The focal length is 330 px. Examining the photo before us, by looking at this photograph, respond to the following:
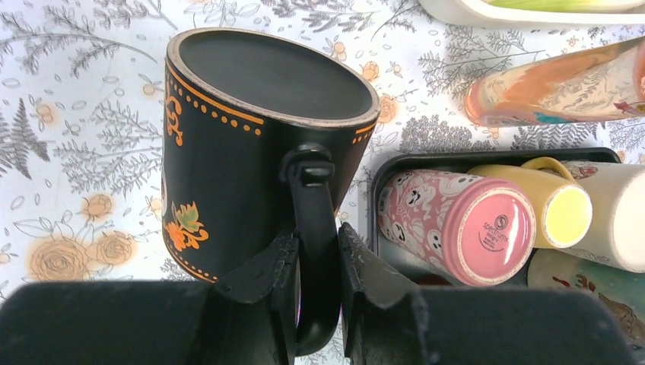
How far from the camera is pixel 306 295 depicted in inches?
4.62

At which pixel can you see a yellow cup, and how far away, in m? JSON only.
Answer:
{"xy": [559, 205], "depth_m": 0.276}

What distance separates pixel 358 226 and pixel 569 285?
25.0 centimetres

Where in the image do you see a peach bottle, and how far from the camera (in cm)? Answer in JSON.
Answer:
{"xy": [563, 84], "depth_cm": 24.6}

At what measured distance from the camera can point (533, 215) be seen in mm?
251

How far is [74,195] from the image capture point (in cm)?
26.7

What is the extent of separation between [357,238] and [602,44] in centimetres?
48.2

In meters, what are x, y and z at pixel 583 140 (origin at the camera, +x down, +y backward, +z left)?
(-0.059, -0.414, -0.333)

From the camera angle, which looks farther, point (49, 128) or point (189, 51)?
point (49, 128)

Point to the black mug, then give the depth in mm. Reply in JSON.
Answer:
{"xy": [228, 129], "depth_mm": 120}

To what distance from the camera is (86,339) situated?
30 mm

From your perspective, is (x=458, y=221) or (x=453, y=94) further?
(x=453, y=94)

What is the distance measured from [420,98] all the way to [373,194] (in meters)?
0.116

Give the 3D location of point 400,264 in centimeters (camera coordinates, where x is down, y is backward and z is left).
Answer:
(8.6, -35.9, -8.4)

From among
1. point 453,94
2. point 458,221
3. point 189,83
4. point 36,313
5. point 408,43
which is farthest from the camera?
point 453,94

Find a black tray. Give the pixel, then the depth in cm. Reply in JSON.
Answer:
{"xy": [456, 157], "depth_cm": 33.5}

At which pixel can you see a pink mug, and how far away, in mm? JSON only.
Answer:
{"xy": [456, 228], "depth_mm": 233}

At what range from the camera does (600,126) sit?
1.377 feet

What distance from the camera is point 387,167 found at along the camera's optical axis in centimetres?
31.7

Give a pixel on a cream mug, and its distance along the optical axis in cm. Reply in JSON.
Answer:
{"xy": [616, 220], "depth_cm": 28.8}

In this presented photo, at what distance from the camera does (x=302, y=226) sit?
0.122 meters

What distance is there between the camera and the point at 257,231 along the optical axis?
15.0 centimetres

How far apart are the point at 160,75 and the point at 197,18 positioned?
0.191ft
